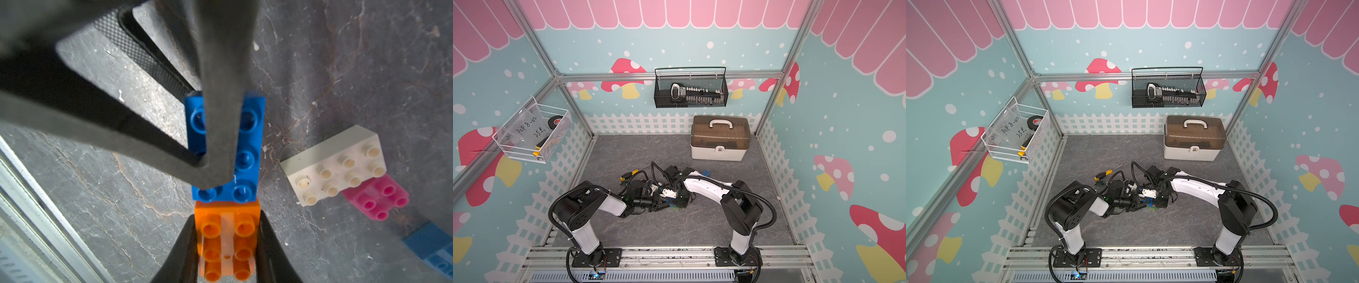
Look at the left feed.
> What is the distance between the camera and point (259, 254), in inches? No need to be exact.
Roughly 3 inches from the viewpoint.
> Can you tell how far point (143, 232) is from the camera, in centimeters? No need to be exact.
17 centimeters from the camera.
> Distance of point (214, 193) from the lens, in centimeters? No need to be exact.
Looks like 7 centimeters.
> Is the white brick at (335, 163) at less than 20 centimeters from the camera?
yes
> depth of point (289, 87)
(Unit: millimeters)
That's 114 millimeters.
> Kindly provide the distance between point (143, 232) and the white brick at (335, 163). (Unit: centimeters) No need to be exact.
Roughly 19 centimeters in a straight line.
